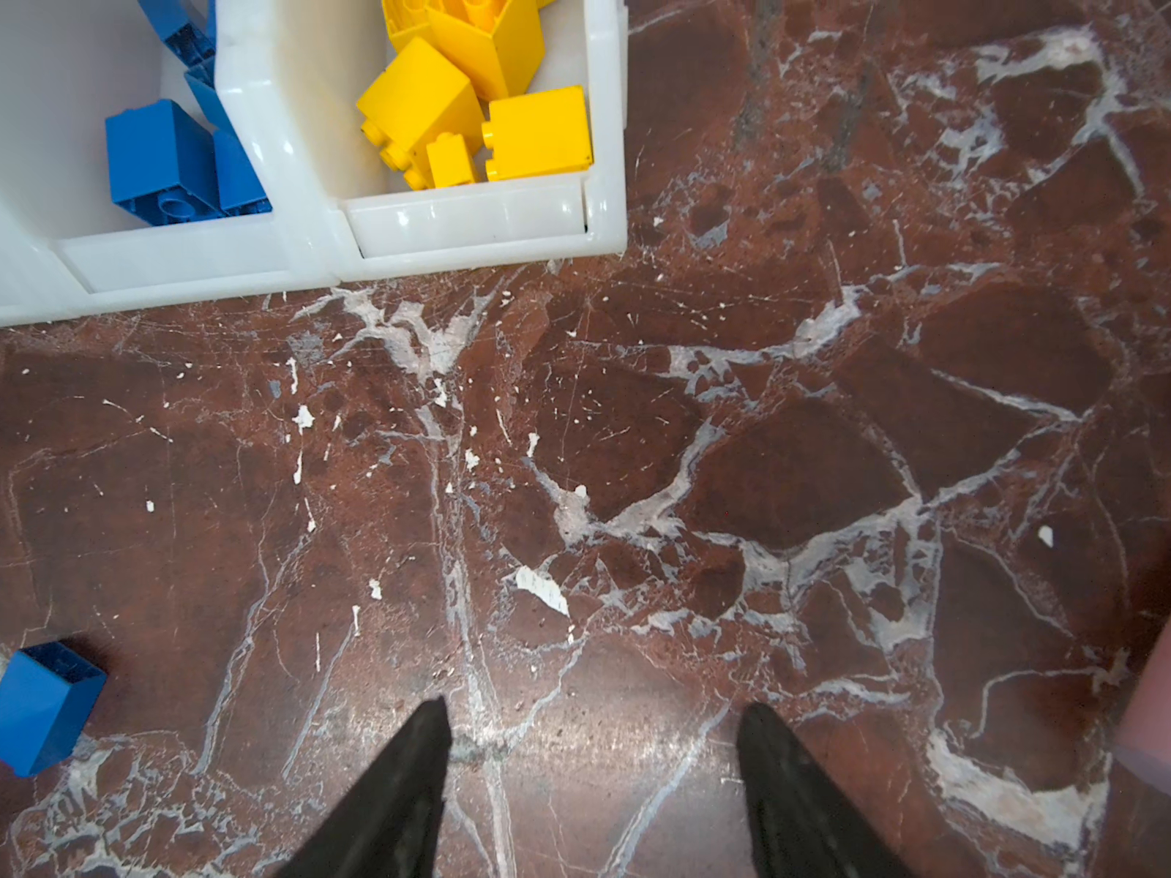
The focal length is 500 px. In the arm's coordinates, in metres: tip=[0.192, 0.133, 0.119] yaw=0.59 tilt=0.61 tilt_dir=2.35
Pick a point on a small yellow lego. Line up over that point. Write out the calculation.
Small yellow lego: pixel (417, 104)
Going straight down, the gripper lands at: (619, 608)
Offset right in the image ≈ -0.078 m
Offset up in the image ≈ 0.193 m
Image right, in the arm's axes = (cos(yaw), sin(yaw)) = (cos(0.59), sin(0.59)) = (0.831, 0.556)
Image up, in the arm's axes = (-sin(yaw), cos(yaw)) = (-0.556, 0.831)
Move = offset right × image right + offset up × image up = -0.078 × (0.831, 0.556) + 0.193 × (-0.556, 0.831) = (-0.172, 0.117) m
Target = tip + move = (0.192, 0.133) + (-0.172, 0.117) = (0.020, 0.250) m
Length of the move = √((-0.172)² + 0.117²) = 0.208 m
Lined up to begin with (within 0.02 m)? 0.208 ≥ 0.02, so no
